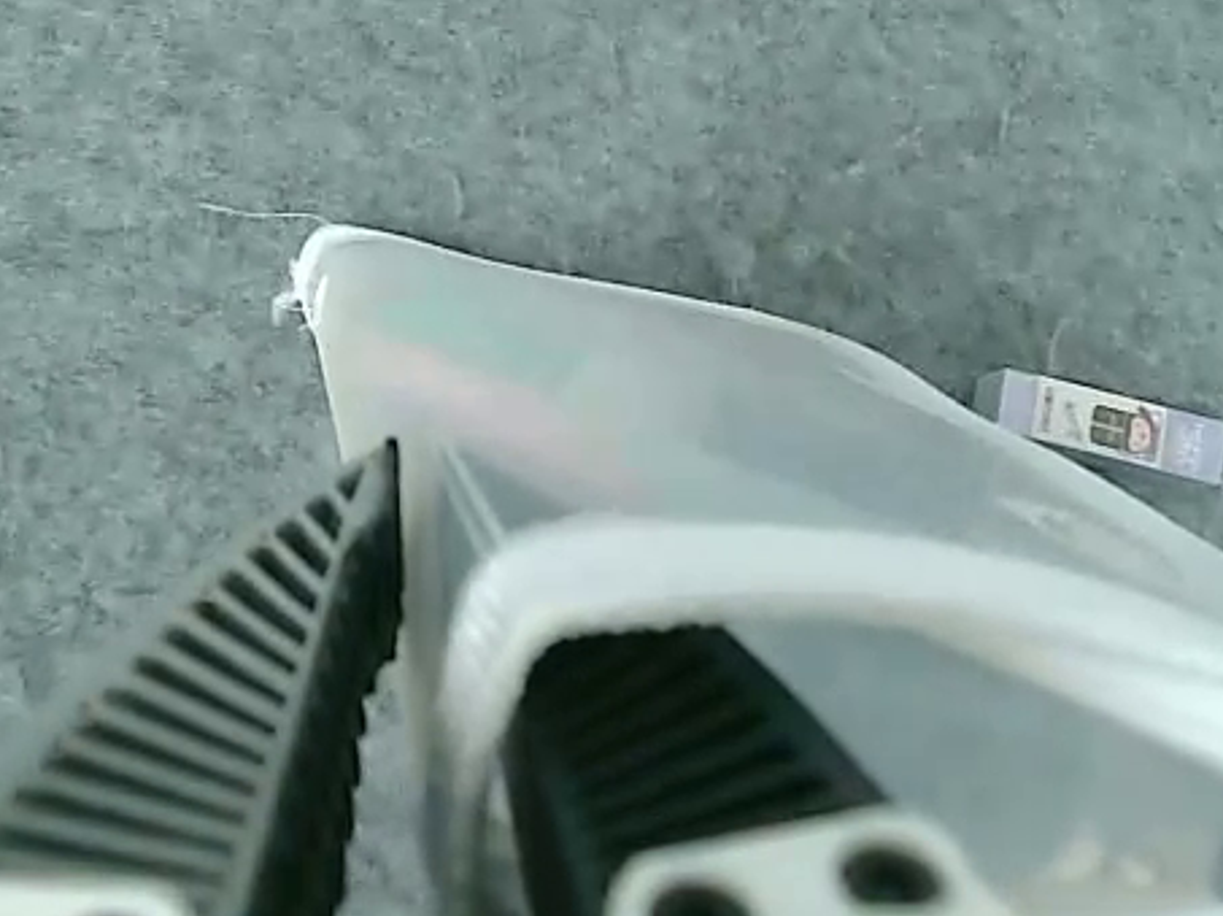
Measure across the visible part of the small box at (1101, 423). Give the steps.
True size ≈ 1.9 cm
Edges: (1093, 458), (1109, 393)
Size in the image = sqrt((1109 - 1093)^2 + (458 - 393)^2) = 67 px
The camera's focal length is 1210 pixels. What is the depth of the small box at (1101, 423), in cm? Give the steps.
Distance = focal length * true size / size in the image = 1210 * 1.9 / 67 = 34.3 cm
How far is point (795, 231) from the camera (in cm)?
34.1
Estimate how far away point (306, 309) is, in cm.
32.0
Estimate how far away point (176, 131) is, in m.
0.328
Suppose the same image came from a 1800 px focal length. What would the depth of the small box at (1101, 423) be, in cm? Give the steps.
Distance = focal length * true size / size in the image = 1800 * 1.9 / 67 = 51.0 cm
